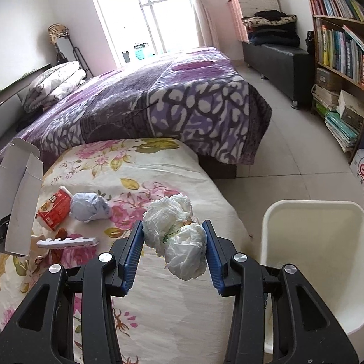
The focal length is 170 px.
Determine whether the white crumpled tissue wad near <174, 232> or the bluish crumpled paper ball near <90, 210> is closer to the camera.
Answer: white crumpled tissue wad
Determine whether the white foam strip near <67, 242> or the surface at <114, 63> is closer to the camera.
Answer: white foam strip near <67, 242>
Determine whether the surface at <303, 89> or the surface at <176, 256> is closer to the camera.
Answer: surface at <176, 256>
